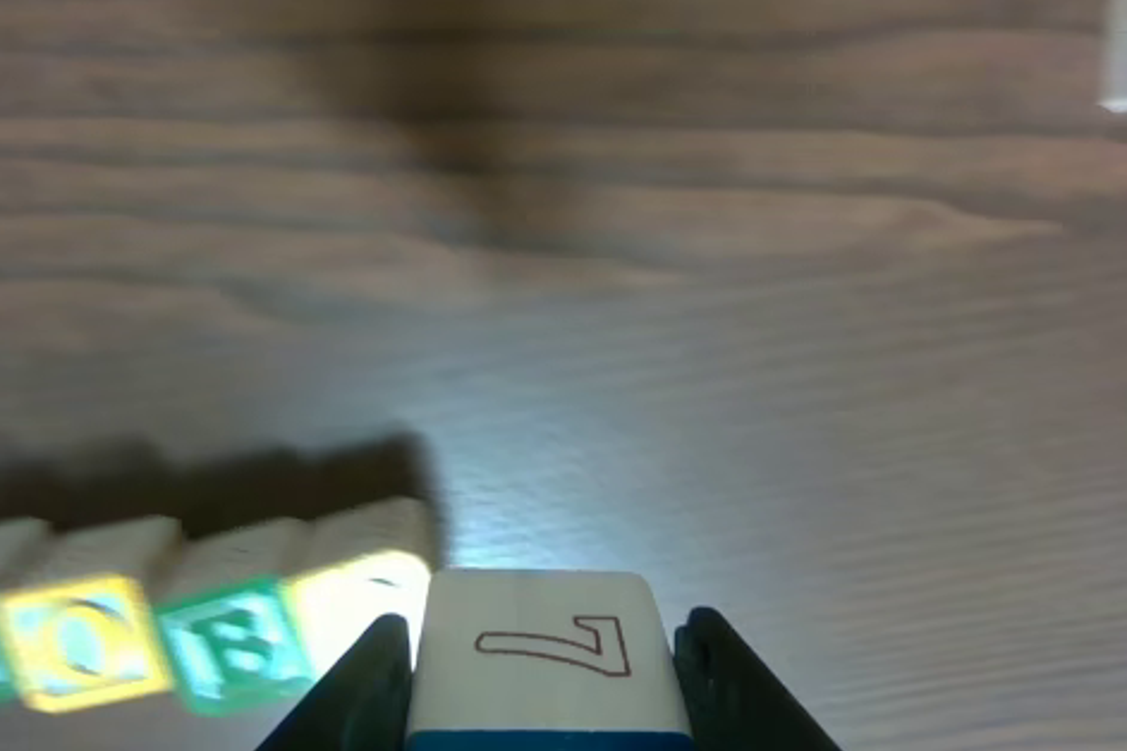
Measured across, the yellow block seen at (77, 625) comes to 1.2 inches.
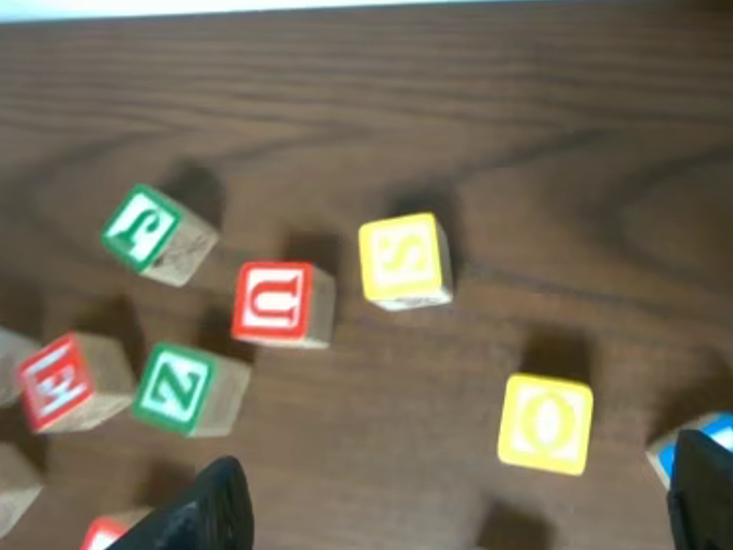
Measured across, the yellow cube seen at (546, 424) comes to 1.2 inches.
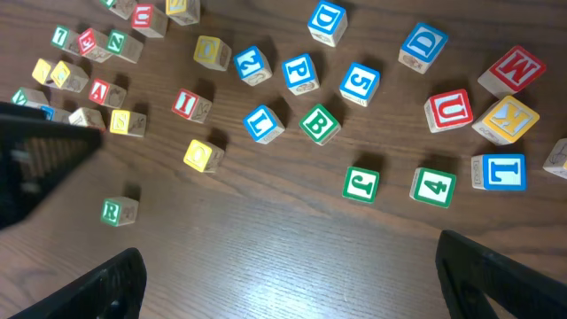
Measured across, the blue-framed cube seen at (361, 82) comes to 1.3 inches.
